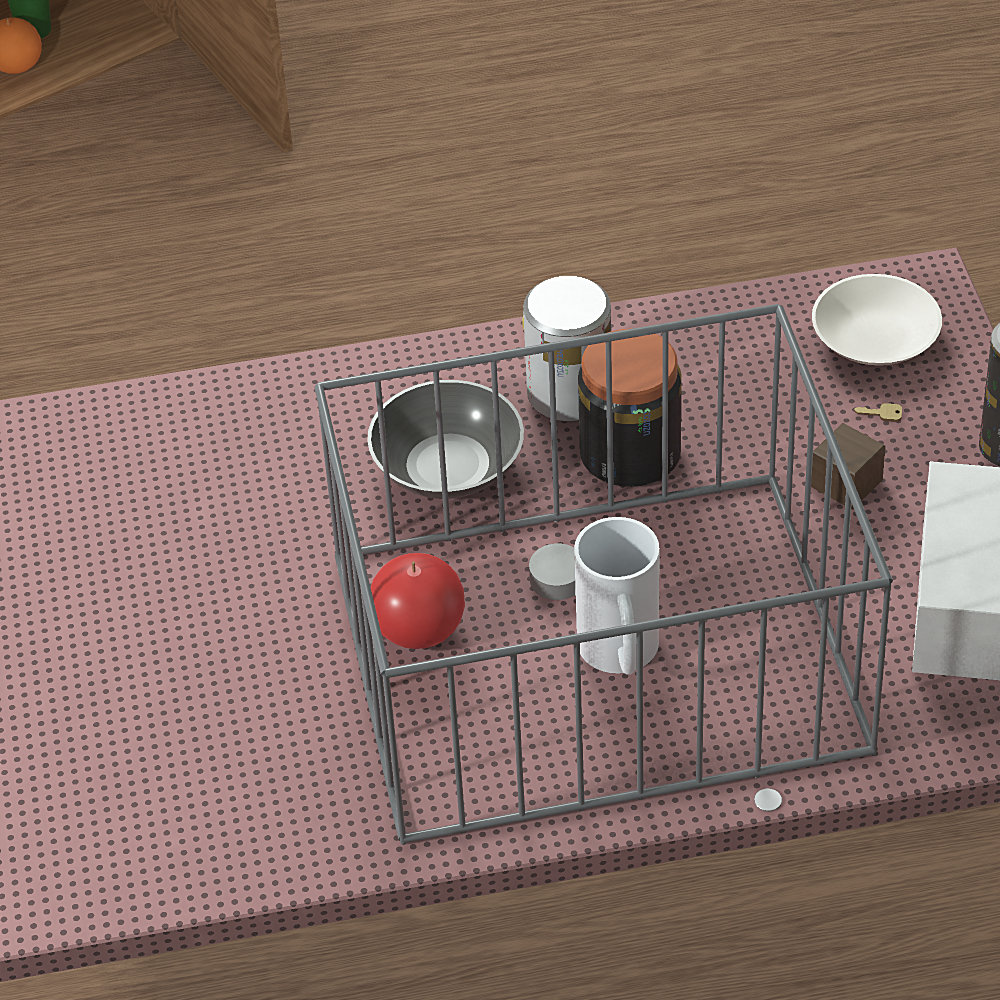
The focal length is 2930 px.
which one closer to camera, the point at x=229, y=317 or the key at pixel x=883, y=412? key at pixel x=883, y=412
which one closer to camera, the point at x=867, y=147 or the bowl at pixel x=460, y=438? bowl at pixel x=460, y=438
which one closer to camera, the point at x=610, y=477 or the point at x=917, y=54? point at x=610, y=477
Is the mug at pixel x=616, y=590 in excess of 1 m from the lens? (Y/N) Y
depth from camera for the coin at pixel x=768, y=800
I need it in meters. 2.24
What is the true 3D distance from the bowl at pixel x=460, y=438 to the key at pixel x=883, y=412? I need it in meters. 0.36
